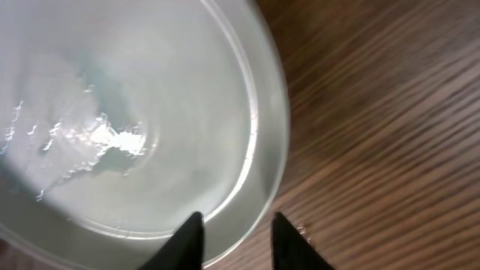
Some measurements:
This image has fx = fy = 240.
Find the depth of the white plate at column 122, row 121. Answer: Relative to the camera, the white plate at column 122, row 121 sits at a depth of 12.5cm.
